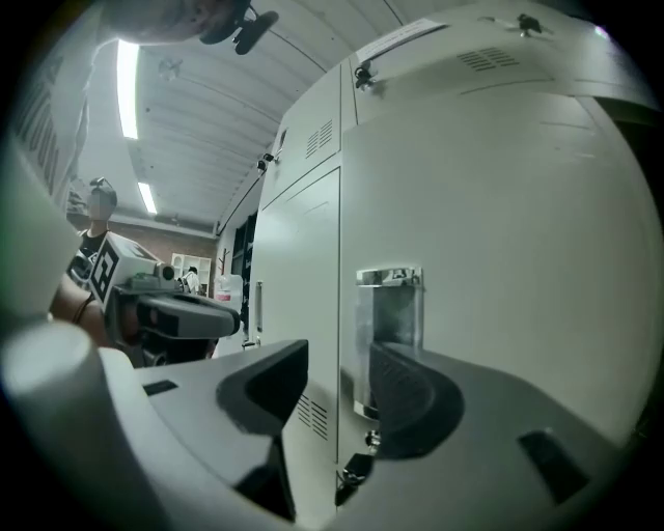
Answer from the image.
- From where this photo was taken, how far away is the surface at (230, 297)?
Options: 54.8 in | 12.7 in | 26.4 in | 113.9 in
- 54.8 in
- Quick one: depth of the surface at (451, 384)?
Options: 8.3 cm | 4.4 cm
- 4.4 cm
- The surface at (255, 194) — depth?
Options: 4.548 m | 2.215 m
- 2.215 m
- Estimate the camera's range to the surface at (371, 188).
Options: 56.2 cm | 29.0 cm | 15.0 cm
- 15.0 cm
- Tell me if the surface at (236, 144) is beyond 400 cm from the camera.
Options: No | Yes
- No
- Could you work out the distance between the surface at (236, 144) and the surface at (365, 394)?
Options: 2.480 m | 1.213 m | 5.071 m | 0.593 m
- 2.480 m
